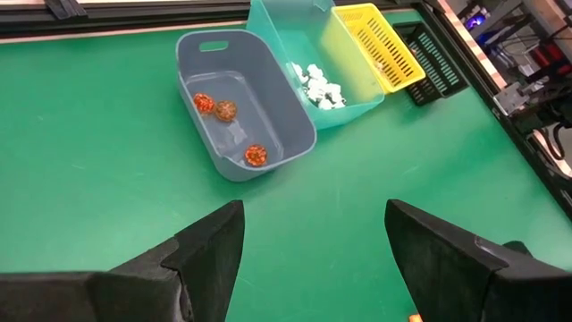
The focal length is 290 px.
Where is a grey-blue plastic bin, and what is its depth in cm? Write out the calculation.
Location: (229, 68)
Endpoints: (193, 119), (284, 75)
Size in pixels = √((284 - 193)² + (119 - 75)²) = 101 px
Real size ≈ 11.0 cm
Distance from the camera = focal length × real size / size in pixels = 290 × 11.0 / 101 = 31.6 cm
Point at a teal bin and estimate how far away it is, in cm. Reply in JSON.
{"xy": [298, 26], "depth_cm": 44.4}
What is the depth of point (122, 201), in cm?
25.4
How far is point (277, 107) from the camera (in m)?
0.336
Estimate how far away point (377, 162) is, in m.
0.426
